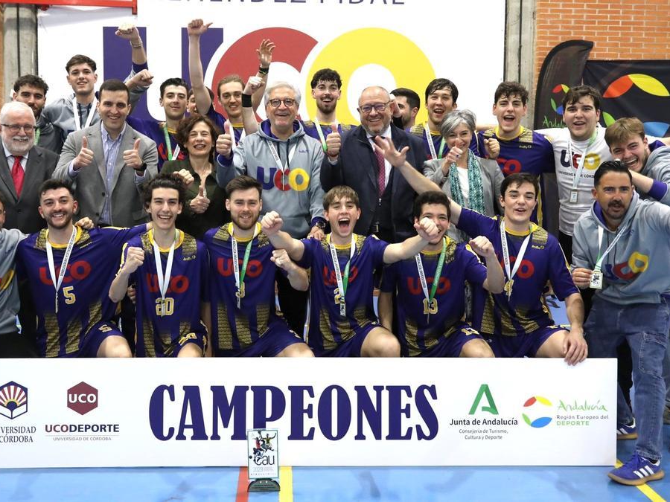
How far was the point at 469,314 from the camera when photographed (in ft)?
16.9

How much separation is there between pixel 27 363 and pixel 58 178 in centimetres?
143

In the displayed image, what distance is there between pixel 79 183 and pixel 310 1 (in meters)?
5.89

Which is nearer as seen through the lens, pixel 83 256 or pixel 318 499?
pixel 318 499

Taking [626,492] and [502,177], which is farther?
[502,177]

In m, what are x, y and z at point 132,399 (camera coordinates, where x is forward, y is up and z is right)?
(4.17, -0.84, -1.14)

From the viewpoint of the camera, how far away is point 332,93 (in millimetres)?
5523

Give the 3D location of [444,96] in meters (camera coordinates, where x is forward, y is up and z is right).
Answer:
(5.97, 1.24, 0.88)

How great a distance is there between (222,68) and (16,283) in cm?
593

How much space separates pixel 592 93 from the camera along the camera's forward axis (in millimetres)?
5290

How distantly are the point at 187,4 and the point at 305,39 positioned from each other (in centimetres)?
165

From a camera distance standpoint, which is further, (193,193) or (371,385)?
(193,193)

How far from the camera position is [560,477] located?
4.18m

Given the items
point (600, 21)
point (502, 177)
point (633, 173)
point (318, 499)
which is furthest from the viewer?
point (600, 21)

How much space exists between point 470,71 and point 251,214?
6.44 meters

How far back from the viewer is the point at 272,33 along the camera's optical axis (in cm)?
1014

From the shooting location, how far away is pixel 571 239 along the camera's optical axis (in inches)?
222

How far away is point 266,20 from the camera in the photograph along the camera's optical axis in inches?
398

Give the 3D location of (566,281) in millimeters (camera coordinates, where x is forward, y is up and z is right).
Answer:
(4779, -196, 1491)

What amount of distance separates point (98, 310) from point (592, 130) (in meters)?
3.69

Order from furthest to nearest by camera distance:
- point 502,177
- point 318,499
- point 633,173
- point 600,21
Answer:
point 600,21 → point 502,177 → point 633,173 → point 318,499

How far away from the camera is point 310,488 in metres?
3.96

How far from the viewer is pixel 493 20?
33.8 ft
